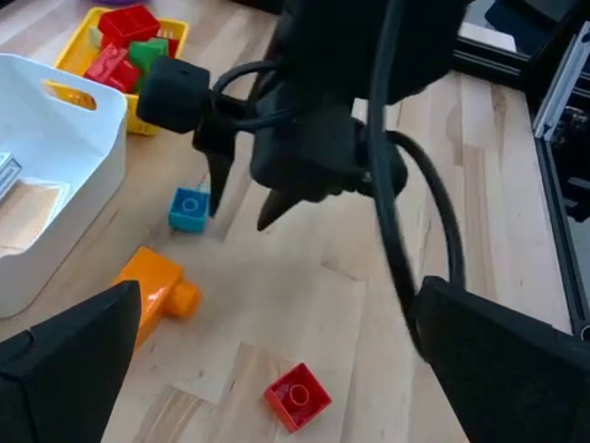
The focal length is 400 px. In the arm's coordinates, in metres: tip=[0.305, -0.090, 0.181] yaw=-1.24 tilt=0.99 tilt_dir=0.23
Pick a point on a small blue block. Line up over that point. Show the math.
Small blue block: at (191, 211)
Where the gripper would land: (211, 425)
Error right in the image ≈ -0.027 m
Error up in the image ≈ 0.166 m
Image right, in the arm's axes = (cos(yaw), sin(yaw)) = (cos(-1.24), sin(-1.24)) = (0.325, -0.946)
Image up, in the arm's axes = (-sin(yaw), cos(yaw)) = (0.946, 0.325)
Move = error right · image right + error up · image up = -0.027 · (0.325, -0.946) + 0.166 · (0.946, 0.325) = (0.148, 0.079) m
Target = tip + move = (0.305, -0.090) + (0.148, 0.079) = (0.453, -0.011) m
Distance to move = √(0.148² + 0.079²) = 0.168 m
Lined up before the move (within 0.02 m)? 0.168 ≥ 0.02, so no
